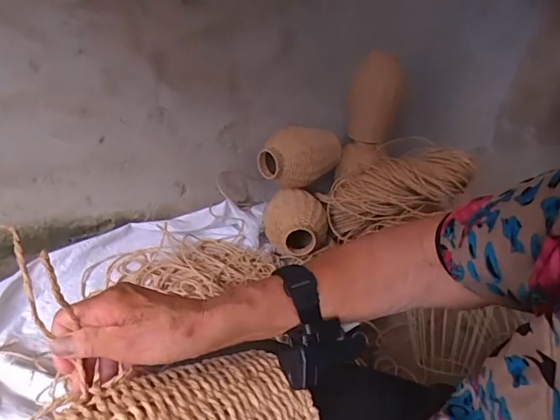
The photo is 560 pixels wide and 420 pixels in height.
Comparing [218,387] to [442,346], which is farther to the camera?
[442,346]

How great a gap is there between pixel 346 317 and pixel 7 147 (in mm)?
992

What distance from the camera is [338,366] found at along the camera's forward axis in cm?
46.0

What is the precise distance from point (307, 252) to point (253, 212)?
275 mm

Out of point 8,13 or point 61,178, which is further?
point 61,178

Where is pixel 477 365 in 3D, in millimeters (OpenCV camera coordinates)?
(446, 350, 952)

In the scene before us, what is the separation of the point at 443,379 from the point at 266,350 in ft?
2.406

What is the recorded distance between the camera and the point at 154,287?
1144mm

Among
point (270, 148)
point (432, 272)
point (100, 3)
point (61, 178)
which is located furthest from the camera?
point (270, 148)

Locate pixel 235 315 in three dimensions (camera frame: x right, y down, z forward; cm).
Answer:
(-3.5, 8.1, 32.8)

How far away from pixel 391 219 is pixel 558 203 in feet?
2.984

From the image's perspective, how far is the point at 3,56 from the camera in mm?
903

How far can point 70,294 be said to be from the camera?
1.094 m

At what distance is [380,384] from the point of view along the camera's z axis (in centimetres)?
45.0

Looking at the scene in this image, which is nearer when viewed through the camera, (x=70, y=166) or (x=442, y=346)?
(x=442, y=346)

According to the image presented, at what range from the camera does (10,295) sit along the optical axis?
1.022m

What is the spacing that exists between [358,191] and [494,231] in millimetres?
923

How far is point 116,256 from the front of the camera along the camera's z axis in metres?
1.231

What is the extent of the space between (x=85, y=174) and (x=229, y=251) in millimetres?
445

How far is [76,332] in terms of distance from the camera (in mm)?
325

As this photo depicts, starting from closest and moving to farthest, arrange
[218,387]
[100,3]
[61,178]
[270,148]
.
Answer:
[218,387]
[100,3]
[61,178]
[270,148]

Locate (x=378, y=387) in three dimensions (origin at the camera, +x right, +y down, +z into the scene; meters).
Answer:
(0.105, 0.188, 0.448)

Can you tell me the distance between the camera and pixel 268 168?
4.282ft
